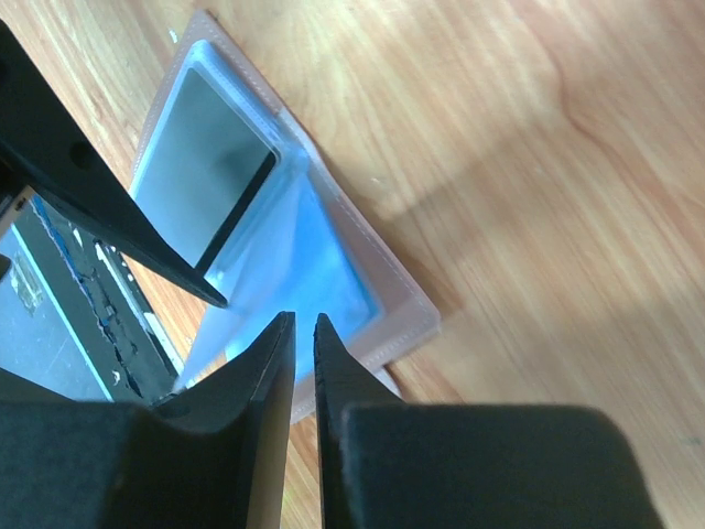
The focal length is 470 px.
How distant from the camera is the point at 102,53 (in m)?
0.238

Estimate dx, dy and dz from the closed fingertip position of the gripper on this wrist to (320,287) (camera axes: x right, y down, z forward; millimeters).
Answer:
(3, -10, 42)

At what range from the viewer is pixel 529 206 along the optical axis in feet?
0.474

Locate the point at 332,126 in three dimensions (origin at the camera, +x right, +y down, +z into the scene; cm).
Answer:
(-0.8, -5.1, 17.4)

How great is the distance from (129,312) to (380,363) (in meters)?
0.197

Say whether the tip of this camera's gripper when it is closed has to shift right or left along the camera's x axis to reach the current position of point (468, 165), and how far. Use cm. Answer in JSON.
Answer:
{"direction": "right", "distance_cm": 5.2}

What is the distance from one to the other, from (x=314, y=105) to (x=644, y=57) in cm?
10.3

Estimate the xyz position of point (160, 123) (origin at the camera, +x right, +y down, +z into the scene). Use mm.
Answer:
(-85, -62, 203)

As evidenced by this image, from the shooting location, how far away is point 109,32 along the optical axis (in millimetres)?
229

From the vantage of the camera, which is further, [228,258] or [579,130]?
[228,258]

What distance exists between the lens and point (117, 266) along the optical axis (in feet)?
0.981

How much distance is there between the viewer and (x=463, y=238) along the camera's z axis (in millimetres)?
160

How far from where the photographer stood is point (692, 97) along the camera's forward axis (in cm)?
11.6

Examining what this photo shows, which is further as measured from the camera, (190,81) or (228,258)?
(228,258)

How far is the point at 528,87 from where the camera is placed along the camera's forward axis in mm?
134

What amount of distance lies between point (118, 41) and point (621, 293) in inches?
9.60

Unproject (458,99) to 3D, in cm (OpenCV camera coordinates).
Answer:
(3.2, -5.0, 14.6)

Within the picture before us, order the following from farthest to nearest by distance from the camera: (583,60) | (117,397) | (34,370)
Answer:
(34,370) → (117,397) → (583,60)

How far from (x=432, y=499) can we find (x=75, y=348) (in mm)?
419

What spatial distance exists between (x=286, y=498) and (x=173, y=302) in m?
0.130

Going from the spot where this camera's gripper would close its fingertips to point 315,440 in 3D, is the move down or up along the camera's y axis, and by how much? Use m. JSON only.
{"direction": "down", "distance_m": 0.069}

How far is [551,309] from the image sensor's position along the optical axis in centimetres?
15.1

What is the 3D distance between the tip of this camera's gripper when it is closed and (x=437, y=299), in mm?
52

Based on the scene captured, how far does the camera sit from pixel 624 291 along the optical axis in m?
0.138

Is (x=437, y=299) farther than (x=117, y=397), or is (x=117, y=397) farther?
(x=117, y=397)

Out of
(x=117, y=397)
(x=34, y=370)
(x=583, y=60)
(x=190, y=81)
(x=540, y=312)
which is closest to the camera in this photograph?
(x=583, y=60)

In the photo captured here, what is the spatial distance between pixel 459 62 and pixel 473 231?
0.171ft
